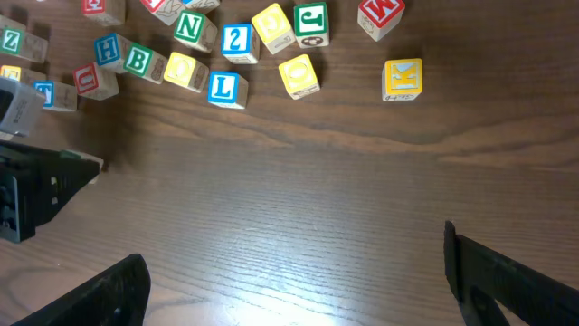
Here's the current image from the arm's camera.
Operator: To swap the places of the yellow block seen at (179,69) and the yellow cube seen at (403,71), which way in the image must the yellow block seen at (179,69) move, left or right?
A: right
B: left
Robot: A
Operator: If a robot sorting these two by position mixed up its rule and ordered them left-to-right instead of right-to-left, which comes first, the yellow cube seen at (403,71) or the yellow block seen at (179,69)?
A: the yellow cube
B: the yellow block
Robot: B
